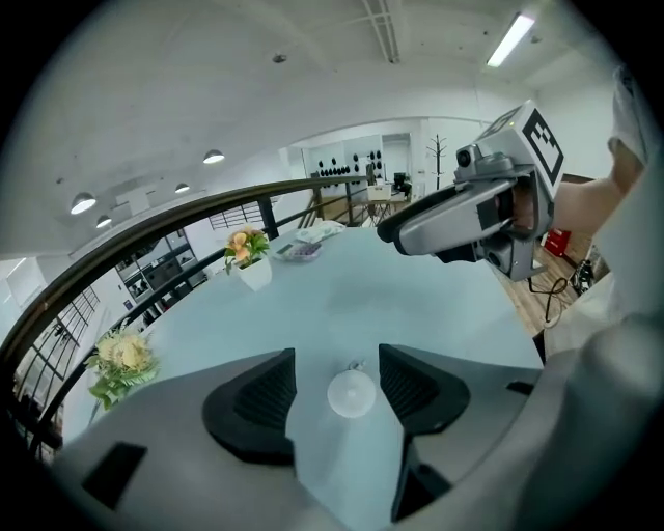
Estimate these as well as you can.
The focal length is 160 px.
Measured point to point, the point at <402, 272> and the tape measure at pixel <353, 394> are 27.4cm apart.
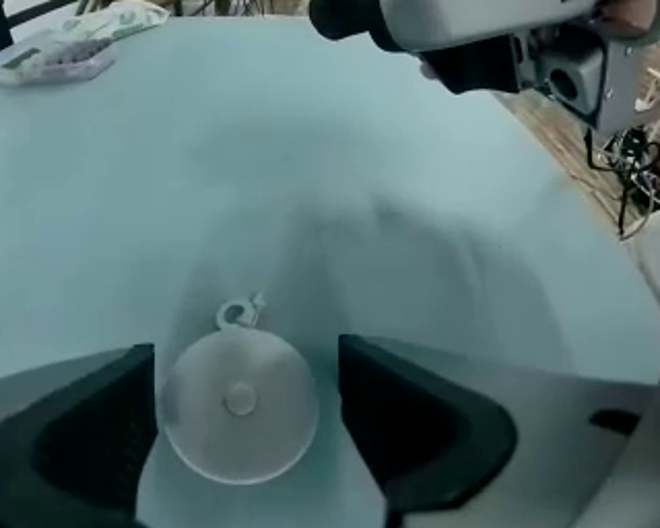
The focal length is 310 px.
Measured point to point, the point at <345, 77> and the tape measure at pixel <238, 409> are 32.7cm apart.
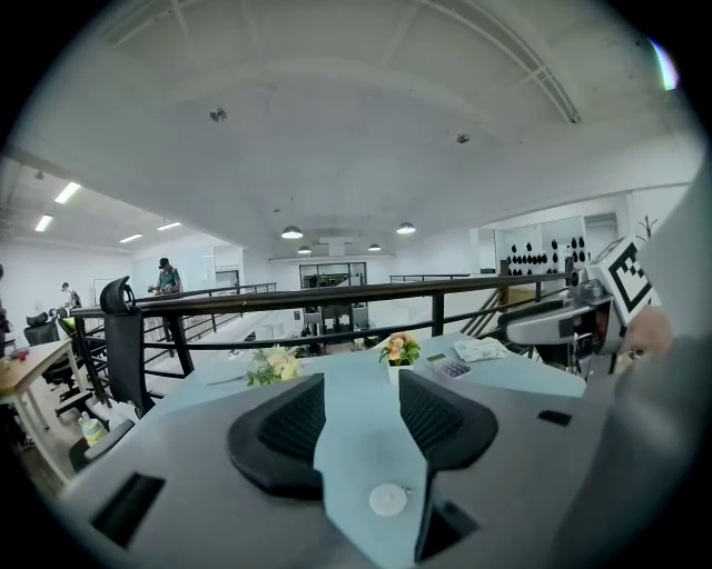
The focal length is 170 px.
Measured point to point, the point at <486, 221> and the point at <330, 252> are 495.7cm apart.
